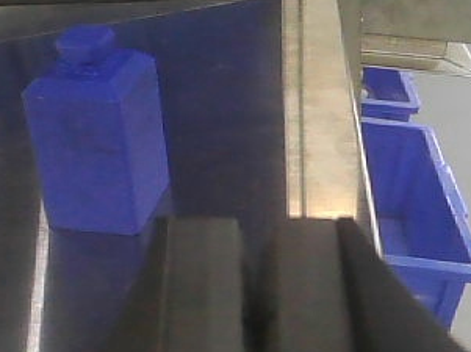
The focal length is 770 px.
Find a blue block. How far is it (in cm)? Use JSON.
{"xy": [94, 113], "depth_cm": 31.8}
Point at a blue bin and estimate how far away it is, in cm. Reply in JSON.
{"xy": [429, 243], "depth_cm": 110.4}
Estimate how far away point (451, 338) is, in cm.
8.6
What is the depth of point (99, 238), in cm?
33.6
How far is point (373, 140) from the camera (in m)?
1.239
